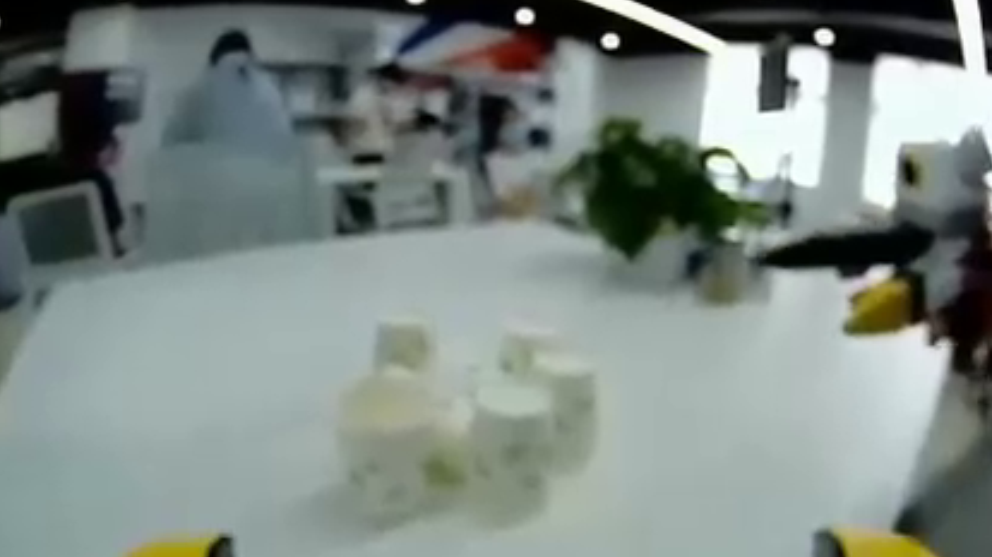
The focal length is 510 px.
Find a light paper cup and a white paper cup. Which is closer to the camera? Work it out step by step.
Light paper cup: pixel (510, 426), depth ≈ 31.7 cm
White paper cup: pixel (402, 342), depth ≈ 44.7 cm
Compare the depths: 31.7 < 44.7
Answer: light paper cup
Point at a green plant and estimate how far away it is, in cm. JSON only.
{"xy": [642, 186], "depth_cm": 80.5}
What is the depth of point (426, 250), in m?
1.108
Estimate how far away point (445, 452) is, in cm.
36.1
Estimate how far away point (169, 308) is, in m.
0.680
